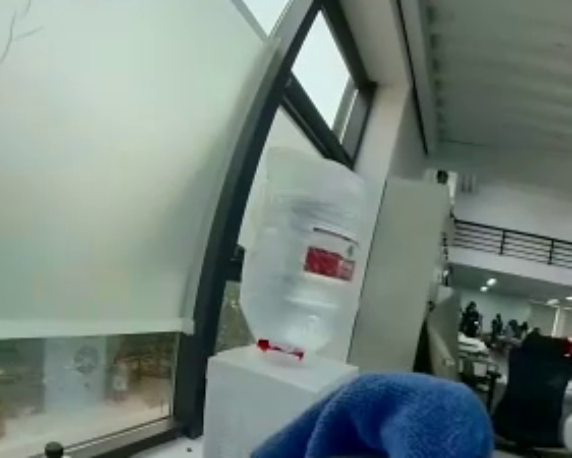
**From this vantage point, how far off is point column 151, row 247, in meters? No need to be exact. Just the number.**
1.07

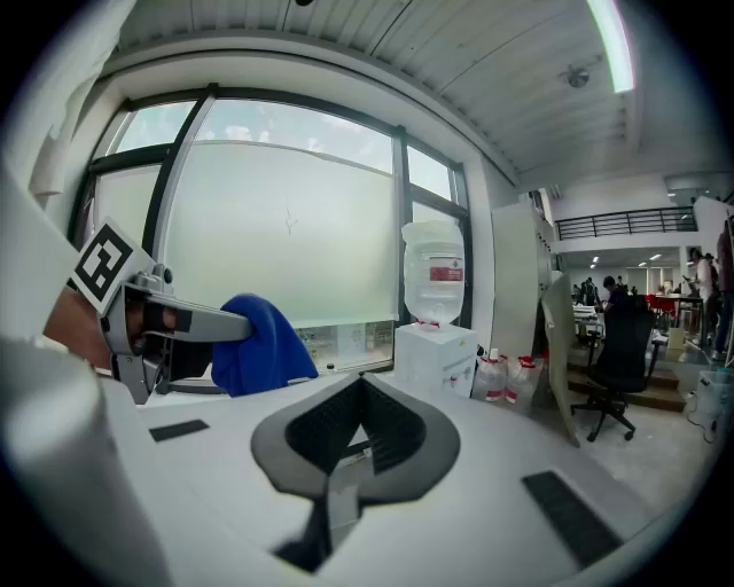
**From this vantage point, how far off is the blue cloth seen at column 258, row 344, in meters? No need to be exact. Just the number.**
0.15

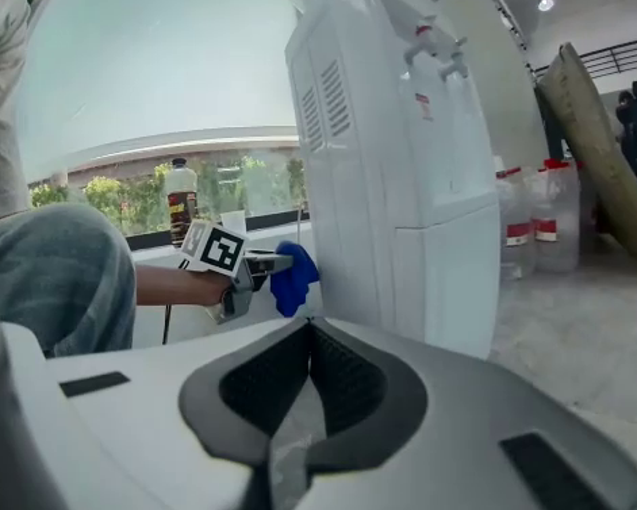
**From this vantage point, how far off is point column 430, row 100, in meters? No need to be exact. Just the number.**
0.23

